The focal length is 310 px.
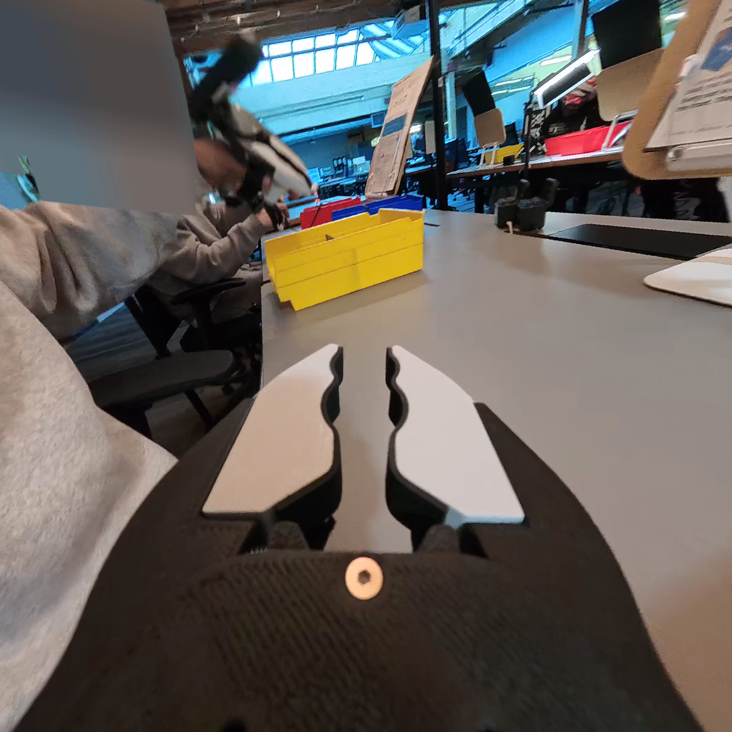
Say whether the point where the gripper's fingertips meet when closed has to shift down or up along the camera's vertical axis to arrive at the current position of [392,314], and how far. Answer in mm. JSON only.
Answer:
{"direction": "up", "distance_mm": 71}

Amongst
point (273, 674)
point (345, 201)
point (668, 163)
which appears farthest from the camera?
point (345, 201)

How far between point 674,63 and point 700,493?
422 mm

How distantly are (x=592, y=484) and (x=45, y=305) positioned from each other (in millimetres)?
527

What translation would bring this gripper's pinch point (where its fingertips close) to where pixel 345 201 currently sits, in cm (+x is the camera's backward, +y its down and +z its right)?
(-117.3, -69.9, -8.9)

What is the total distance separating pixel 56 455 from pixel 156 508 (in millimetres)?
235

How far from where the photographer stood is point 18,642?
16.0 cm

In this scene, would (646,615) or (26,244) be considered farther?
(26,244)

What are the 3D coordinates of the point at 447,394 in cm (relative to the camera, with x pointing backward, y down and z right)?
(-9.9, 0.9, 2.6)

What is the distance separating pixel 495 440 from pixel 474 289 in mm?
444

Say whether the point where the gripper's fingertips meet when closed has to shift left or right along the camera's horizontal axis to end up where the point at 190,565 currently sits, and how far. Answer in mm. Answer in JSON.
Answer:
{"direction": "left", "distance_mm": 31}

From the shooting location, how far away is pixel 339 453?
0.078 m

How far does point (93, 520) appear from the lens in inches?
8.85

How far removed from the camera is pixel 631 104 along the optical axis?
1511mm

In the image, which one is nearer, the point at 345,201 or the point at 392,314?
the point at 392,314

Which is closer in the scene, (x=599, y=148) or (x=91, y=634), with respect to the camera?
(x=91, y=634)

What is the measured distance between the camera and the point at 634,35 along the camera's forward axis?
1.339m

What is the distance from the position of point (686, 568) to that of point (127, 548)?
0.229 meters

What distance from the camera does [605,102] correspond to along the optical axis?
1594 mm

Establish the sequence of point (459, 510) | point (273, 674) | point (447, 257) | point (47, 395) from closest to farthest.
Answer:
1. point (273, 674)
2. point (459, 510)
3. point (47, 395)
4. point (447, 257)

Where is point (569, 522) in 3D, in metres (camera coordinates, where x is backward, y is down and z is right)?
(-0.064, 0.032, 0.042)

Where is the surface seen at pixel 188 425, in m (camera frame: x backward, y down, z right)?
(-1.563, 0.304, -0.905)

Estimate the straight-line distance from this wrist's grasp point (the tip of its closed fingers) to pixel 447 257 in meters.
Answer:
0.583

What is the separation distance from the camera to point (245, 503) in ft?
0.215

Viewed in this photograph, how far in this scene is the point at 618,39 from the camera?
4.566 ft

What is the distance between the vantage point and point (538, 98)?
1786mm

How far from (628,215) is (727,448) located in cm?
347.0
